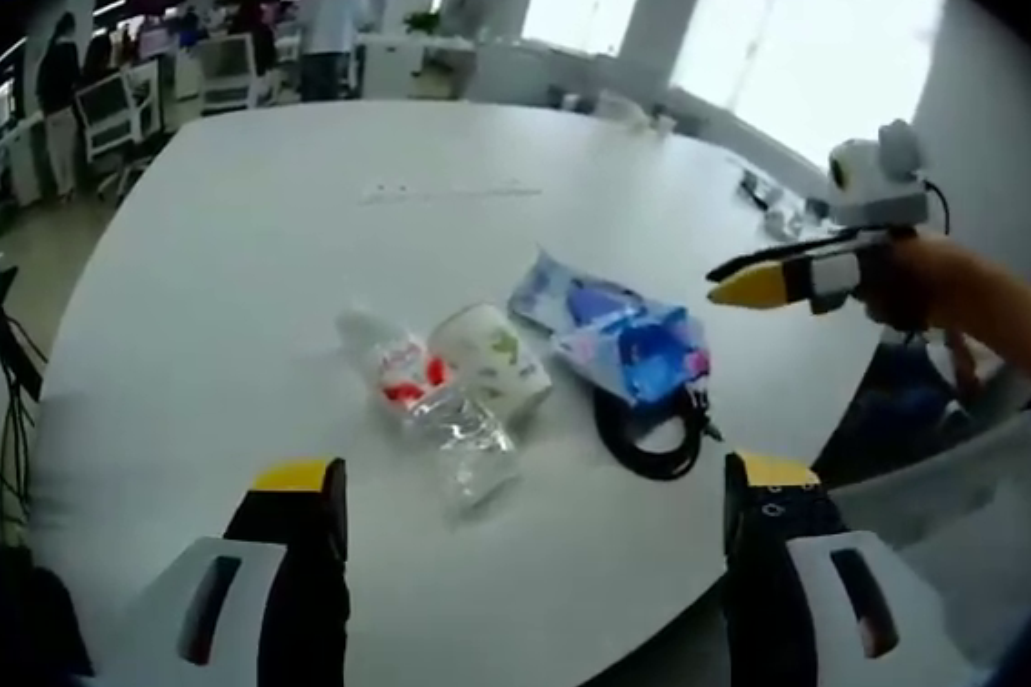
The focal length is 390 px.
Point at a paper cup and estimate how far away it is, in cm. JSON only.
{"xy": [475, 340], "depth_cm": 26.8}
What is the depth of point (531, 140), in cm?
85.3
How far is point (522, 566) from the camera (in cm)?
20.7
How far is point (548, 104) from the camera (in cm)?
210.0
